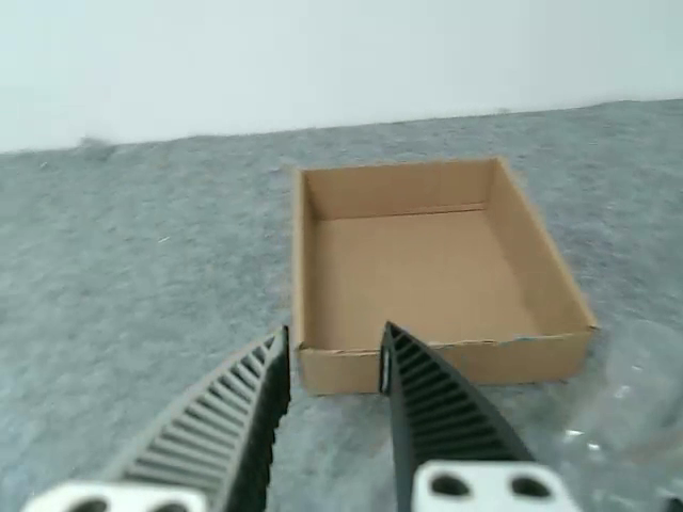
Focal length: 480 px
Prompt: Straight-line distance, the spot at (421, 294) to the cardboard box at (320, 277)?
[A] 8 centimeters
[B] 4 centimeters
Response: [A]

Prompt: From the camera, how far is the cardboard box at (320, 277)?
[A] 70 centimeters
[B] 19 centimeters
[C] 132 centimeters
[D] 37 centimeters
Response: [D]

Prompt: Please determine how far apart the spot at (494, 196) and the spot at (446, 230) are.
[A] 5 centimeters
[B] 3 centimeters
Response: [A]

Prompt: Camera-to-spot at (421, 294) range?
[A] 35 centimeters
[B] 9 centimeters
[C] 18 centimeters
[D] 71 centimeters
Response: [A]

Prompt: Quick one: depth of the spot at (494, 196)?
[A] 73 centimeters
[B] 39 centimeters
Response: [B]

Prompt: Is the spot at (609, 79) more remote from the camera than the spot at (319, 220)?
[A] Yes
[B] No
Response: [A]

